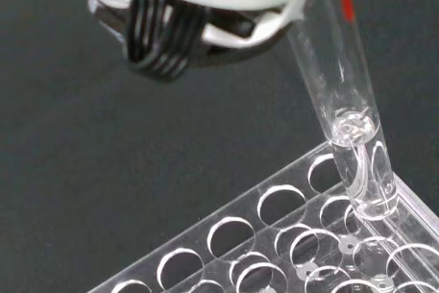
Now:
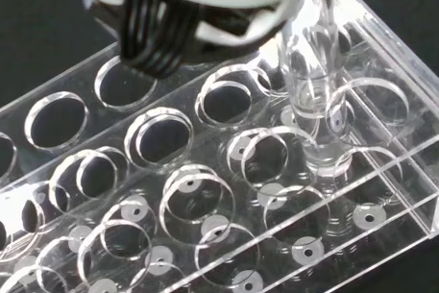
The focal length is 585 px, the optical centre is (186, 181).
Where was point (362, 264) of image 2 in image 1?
out of view
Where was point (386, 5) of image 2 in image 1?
[414, 150]
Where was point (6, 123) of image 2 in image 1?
[144, 273]
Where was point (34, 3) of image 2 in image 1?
[122, 146]
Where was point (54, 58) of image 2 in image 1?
[143, 193]
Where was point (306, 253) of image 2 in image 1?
out of view
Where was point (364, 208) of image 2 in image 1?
out of view
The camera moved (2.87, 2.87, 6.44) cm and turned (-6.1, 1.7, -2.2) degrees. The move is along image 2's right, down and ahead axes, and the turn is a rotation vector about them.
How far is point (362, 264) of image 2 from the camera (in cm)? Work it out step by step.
Same point in image 1: out of view, so can't triangulate
Depth ≈ 20.2 cm
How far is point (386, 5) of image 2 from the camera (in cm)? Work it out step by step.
Same point in image 1: (414, 150)
Lens distortion: small
Corrected for the turn = (414, 150) rotated by (6.1, -1.7, 2.2) degrees = (399, 96)
Disparity in y = 96 - 5 = 91 px
Pixels from centre = 96 - 181 = -85 px
Depth = (focal length · move down - pixels from centre · move ahead) / disparity = (585 · 2.87 - (-85) · 6.44) / 91 = (1678.95 - (-547.4)) / 91 = 2226.35 / 91 = 24.5 cm
